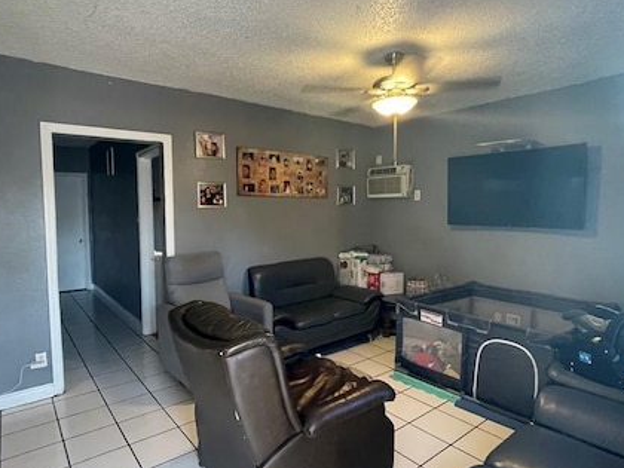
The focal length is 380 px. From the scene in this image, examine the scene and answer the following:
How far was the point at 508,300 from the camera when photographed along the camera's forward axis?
141 inches

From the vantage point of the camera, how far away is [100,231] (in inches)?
239

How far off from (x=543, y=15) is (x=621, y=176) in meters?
1.67

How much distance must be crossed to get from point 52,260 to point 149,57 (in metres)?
1.72

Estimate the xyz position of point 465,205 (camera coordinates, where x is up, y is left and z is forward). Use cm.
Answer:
(30, -160, 392)

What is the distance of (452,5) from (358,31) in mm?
545

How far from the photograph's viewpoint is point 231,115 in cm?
378

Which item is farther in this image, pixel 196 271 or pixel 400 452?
pixel 196 271

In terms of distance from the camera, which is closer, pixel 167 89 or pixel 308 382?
pixel 308 382

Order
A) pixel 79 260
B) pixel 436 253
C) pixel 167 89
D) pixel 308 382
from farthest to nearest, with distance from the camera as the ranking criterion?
1. pixel 79 260
2. pixel 436 253
3. pixel 167 89
4. pixel 308 382

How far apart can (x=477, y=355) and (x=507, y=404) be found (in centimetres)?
35

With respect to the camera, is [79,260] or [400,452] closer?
[400,452]

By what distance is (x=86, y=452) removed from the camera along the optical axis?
2.26m

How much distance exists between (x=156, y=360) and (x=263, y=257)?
145 centimetres

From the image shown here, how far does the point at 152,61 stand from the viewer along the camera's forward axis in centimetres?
278

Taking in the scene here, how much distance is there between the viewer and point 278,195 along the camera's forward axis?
4203mm

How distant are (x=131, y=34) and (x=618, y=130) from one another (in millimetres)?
3682

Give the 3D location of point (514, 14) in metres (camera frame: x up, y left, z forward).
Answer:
(1.24, -1.14, 2.10)

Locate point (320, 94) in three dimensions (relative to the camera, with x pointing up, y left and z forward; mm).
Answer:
(1336, -77, 3567)

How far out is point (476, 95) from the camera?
12.0ft

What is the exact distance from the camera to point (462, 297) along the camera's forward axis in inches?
146

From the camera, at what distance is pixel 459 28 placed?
7.43 ft

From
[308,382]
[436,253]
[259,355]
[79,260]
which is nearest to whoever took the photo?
[259,355]
